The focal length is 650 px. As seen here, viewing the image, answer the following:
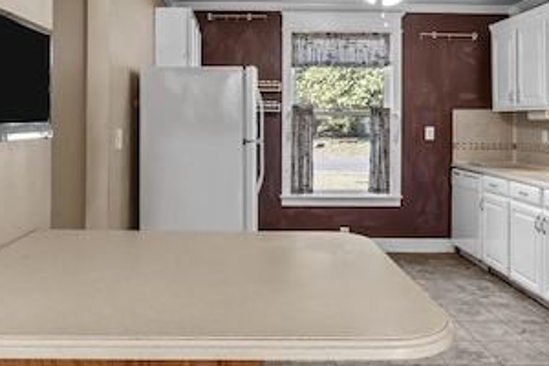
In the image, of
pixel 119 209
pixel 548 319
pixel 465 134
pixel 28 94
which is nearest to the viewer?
pixel 28 94

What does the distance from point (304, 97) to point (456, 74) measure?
143cm

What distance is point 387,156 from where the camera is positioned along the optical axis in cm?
608

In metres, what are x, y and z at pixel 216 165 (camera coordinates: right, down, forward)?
(-0.34, -0.11, 3.79)

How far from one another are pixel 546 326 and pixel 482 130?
2.39 m

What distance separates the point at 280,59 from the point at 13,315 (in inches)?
192

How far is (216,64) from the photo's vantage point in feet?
19.2

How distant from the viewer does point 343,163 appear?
612 cm

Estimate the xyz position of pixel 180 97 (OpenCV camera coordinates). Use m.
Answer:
(-0.56, -0.51, 3.79)

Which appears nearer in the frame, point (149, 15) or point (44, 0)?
point (44, 0)

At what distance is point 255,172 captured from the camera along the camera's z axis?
4024 millimetres

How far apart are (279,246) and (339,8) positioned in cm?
432

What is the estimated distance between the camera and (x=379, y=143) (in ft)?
19.9

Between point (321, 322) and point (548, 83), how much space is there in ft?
14.0

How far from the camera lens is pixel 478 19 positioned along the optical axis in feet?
19.7

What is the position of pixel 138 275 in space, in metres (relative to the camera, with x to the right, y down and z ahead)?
(-0.33, 0.22, 1.57)

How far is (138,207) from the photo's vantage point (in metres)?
4.05

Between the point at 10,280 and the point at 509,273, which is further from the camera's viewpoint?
the point at 509,273

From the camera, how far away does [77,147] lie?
132 inches

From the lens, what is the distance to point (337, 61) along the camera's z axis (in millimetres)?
5967

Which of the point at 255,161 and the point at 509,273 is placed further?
the point at 509,273

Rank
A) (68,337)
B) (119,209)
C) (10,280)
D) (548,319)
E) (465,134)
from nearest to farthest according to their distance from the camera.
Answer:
1. (68,337)
2. (10,280)
3. (119,209)
4. (548,319)
5. (465,134)

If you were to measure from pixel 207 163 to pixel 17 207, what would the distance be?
5.81 ft
